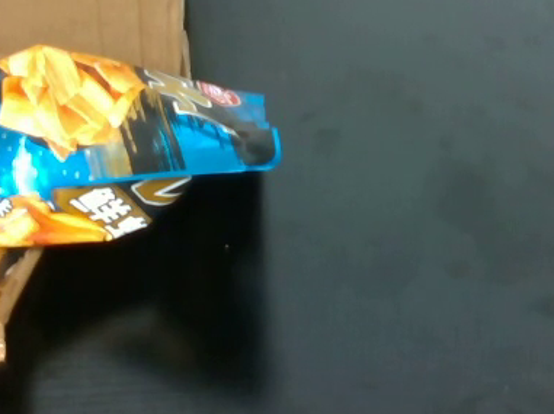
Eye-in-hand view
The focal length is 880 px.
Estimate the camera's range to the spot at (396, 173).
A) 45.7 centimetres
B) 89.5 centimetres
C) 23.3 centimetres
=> A) 45.7 centimetres
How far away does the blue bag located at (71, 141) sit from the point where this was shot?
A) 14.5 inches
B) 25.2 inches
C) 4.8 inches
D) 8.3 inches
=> A) 14.5 inches
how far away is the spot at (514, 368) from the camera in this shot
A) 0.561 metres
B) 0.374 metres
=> B) 0.374 metres
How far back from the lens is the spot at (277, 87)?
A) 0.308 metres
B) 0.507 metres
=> B) 0.507 metres
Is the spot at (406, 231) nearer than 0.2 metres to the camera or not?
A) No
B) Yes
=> A) No
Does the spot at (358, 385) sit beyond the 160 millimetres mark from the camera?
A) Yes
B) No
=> A) Yes
